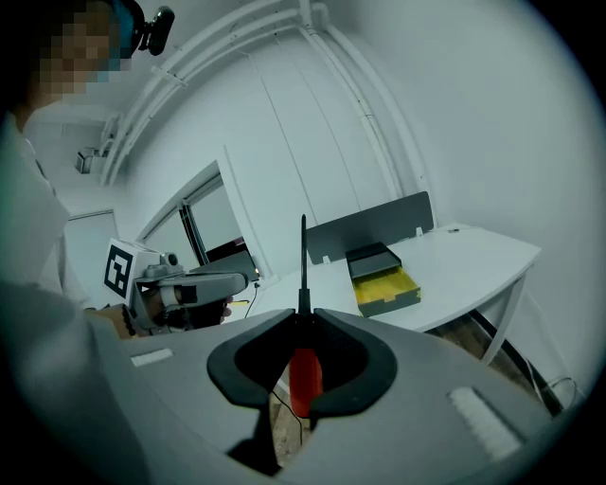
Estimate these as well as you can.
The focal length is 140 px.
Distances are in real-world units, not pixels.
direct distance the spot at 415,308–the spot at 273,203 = 0.966 metres.
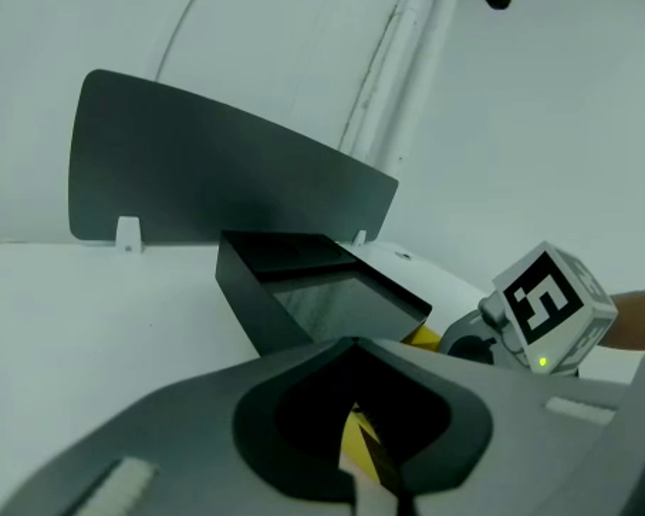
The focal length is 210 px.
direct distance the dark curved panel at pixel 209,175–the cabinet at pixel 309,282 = 0.240 metres.
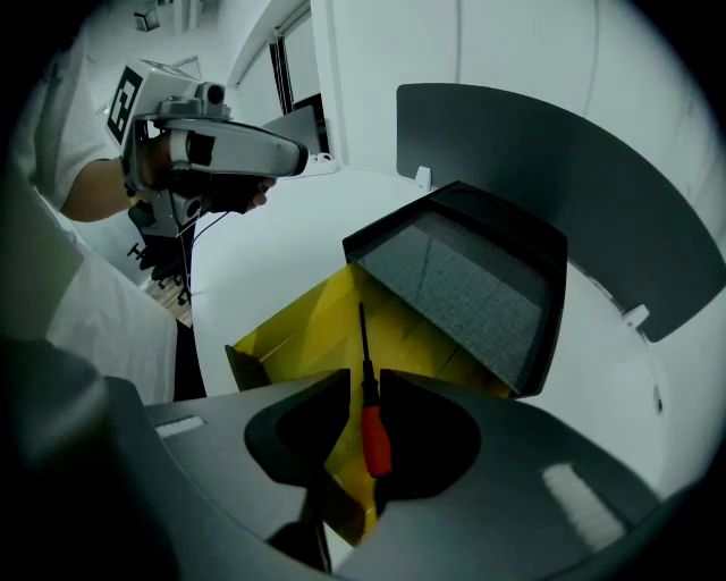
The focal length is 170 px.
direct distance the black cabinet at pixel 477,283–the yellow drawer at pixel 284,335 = 0.208 metres.
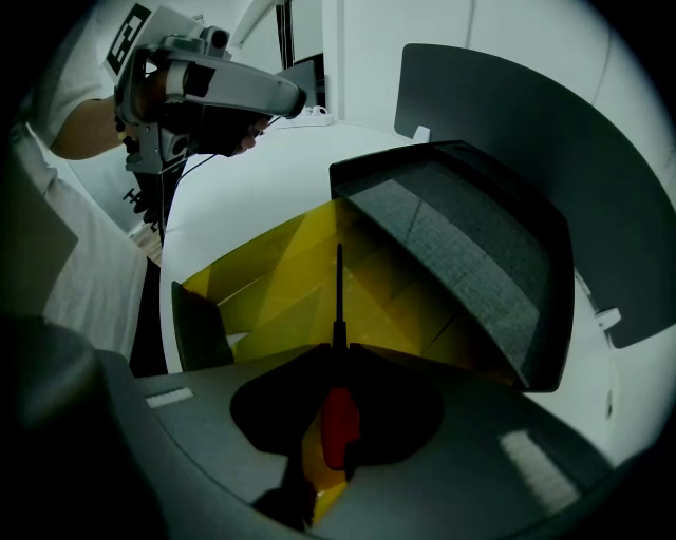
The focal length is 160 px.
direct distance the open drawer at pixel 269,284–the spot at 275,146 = 0.413 metres.
